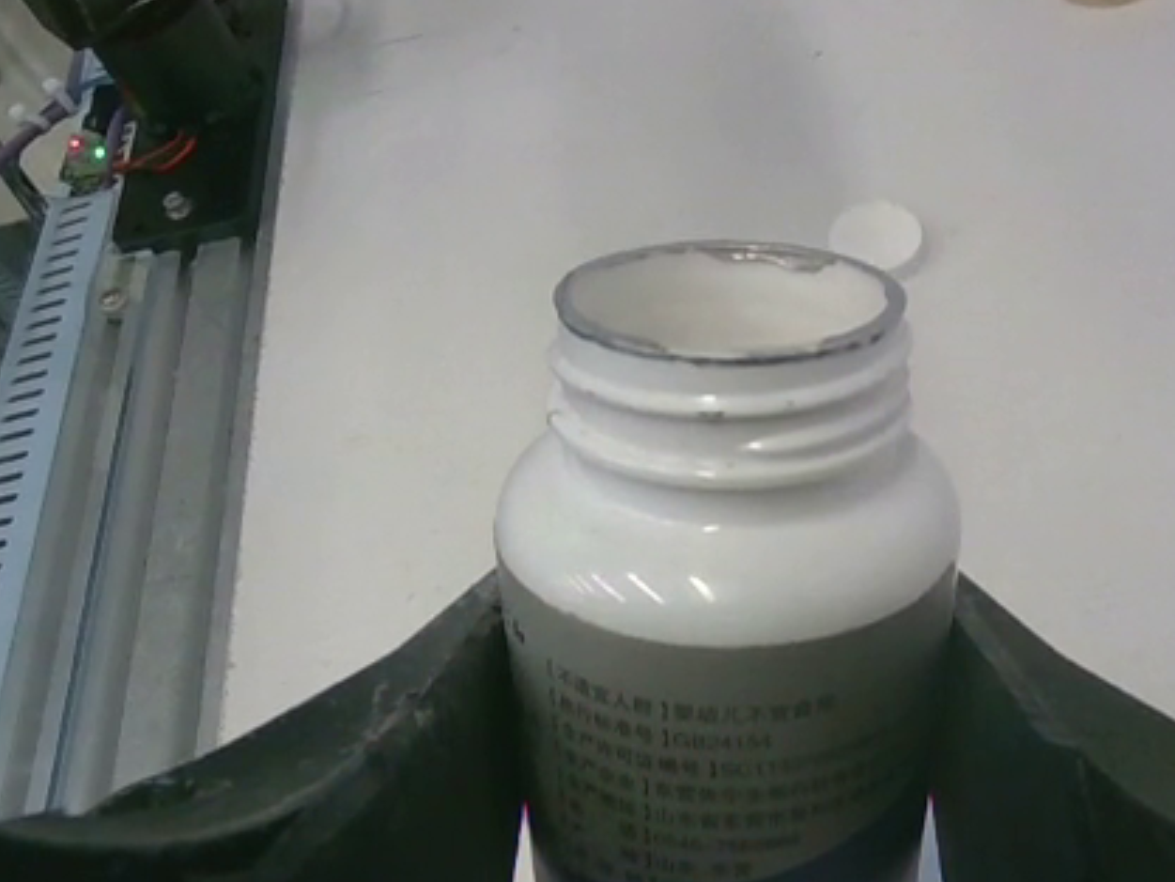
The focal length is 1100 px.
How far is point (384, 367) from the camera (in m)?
0.463
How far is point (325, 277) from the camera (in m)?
0.497
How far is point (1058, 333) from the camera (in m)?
0.429
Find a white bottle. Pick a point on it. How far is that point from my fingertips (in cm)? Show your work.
Where the fingertips would meet: at (732, 595), depth: about 14.9 cm
White bottle: at (728, 519), depth: about 10.2 cm
Forward = object depth - fingertip depth = 10.2 - 14.9 = -4.7 cm
Right of the fingertips: about 0.0 cm
Down from the fingertips: about -1.3 cm
Total distance = sqrt(forward^2 + right^2 + down^2) = sqrt((-4.7)^2 + 0.0^2 + (-1.3)^2) = 4.9 cm
